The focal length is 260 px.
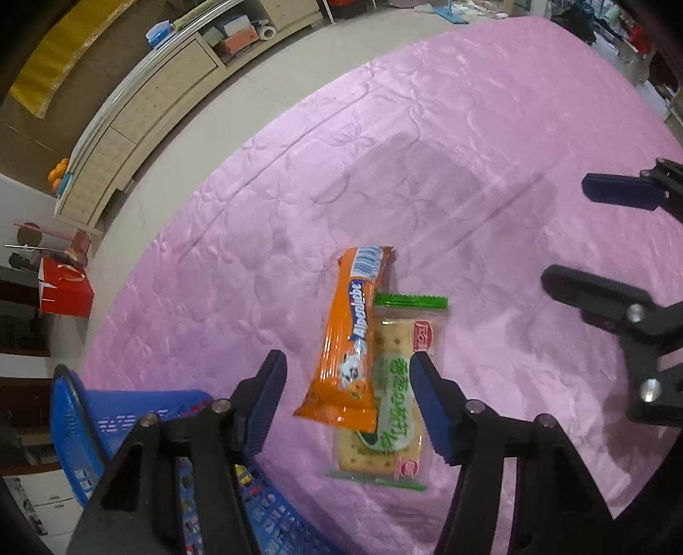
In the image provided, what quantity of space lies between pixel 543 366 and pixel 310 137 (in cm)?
21.7

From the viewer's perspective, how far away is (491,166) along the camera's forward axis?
137 mm

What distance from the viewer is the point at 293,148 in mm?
174

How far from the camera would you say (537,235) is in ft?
0.405

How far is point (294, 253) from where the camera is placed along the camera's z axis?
0.159 meters

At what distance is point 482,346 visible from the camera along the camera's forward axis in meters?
0.122

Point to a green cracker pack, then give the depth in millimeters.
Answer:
[393,397], 121 millimeters

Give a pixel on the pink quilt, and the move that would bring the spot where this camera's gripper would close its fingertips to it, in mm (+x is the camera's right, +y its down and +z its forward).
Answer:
(448, 162), offset (66, -114, 14)

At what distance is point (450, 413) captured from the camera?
71mm

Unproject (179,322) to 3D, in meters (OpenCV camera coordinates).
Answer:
(-0.132, 0.028, 0.175)

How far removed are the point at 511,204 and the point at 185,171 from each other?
3.562 ft

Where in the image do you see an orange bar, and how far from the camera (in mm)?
(357,337), 114 mm

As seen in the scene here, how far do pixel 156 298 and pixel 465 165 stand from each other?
0.264 m

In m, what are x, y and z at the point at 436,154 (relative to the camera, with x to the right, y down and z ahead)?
(0.059, -0.086, 0.147)

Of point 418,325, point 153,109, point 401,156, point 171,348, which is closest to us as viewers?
point 418,325

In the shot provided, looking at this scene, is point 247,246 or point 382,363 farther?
point 247,246

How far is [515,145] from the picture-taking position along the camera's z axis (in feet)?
0.441

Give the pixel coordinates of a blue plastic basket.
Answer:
(86, 410)

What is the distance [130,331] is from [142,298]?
40mm

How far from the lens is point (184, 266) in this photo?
182 millimetres

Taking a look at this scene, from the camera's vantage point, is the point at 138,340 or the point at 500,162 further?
the point at 138,340
